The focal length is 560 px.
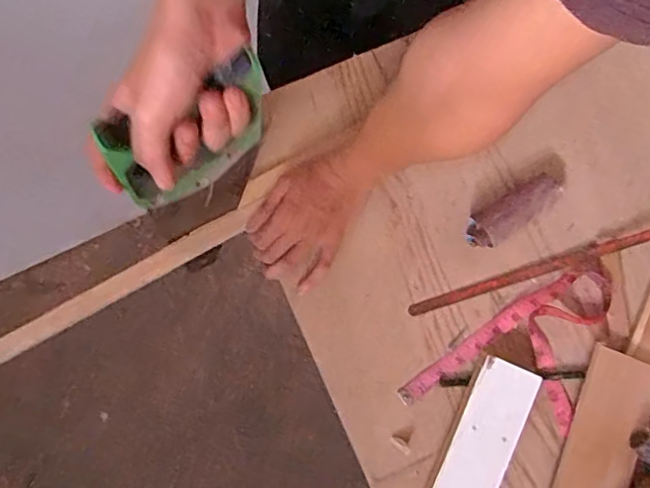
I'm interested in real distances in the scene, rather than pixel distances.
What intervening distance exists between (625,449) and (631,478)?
28mm

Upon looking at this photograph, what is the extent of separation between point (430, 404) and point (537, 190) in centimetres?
25.6

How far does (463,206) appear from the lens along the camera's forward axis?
61.7 cm

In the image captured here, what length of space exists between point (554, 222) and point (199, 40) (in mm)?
451

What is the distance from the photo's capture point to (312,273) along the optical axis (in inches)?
23.36

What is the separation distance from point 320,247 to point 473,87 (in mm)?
301

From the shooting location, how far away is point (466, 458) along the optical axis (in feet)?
1.857

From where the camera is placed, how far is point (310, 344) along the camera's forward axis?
23.25 inches

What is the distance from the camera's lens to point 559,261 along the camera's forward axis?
614mm

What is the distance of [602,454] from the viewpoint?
1.874 feet

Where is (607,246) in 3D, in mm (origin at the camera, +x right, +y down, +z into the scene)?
(315, 3, 616)

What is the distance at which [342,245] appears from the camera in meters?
0.596

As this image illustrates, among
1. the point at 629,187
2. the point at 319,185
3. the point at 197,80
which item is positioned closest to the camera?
the point at 197,80

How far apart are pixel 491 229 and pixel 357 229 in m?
0.145

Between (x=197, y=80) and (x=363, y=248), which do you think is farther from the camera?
(x=363, y=248)

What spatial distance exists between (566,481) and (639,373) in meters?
0.138

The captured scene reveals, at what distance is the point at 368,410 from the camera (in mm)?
585

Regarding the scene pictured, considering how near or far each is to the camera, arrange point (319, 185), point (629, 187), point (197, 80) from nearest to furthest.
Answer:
point (197, 80) < point (319, 185) < point (629, 187)

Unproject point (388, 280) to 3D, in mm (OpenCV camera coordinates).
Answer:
(70, 39, 604)

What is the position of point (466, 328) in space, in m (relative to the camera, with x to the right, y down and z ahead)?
(0.154, 0.092, 0.604)

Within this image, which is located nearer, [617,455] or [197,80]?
[197,80]

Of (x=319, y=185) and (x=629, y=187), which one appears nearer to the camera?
(x=319, y=185)

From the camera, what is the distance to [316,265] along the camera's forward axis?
593mm
